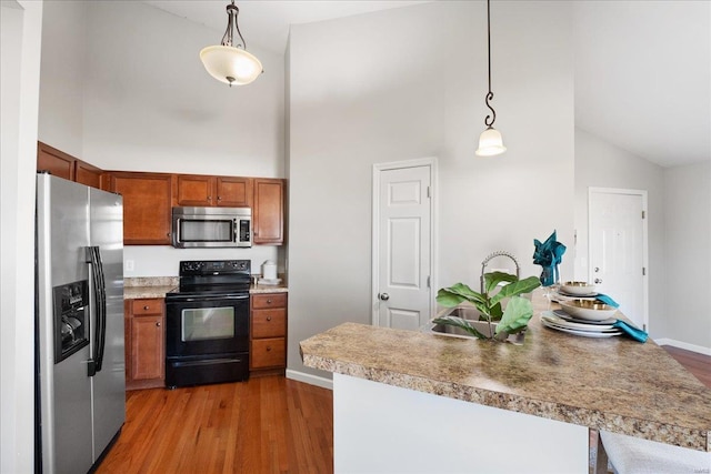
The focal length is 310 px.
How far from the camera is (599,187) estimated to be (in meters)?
4.08

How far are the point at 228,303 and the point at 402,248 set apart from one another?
1817mm

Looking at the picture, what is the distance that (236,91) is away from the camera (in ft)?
12.3

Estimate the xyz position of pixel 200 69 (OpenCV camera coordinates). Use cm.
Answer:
(-184, -199, 366)

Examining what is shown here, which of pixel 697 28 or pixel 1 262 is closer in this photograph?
pixel 1 262

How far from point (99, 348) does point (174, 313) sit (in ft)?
3.64

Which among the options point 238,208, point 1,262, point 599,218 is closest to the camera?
point 1,262

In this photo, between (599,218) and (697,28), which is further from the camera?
(599,218)

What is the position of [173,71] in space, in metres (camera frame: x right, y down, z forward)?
(-2.12, -1.93, 3.60)

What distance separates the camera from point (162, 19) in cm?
356

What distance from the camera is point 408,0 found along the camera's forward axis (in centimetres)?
273

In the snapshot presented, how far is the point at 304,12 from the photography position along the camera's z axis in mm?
3025

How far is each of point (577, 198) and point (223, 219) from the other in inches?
172

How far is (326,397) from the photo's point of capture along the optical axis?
2.85m

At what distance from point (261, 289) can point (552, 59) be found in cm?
326

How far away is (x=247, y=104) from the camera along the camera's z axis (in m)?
3.78

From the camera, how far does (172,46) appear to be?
142 inches

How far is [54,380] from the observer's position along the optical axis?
1.56 metres

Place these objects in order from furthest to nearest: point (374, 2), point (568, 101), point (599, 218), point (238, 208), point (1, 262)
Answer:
point (599, 218)
point (238, 208)
point (374, 2)
point (568, 101)
point (1, 262)

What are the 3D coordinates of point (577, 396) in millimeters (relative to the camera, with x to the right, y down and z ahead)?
(504, 364, 703)

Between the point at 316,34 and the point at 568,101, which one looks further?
the point at 316,34

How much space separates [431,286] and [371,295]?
569 millimetres

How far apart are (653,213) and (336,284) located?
4589mm
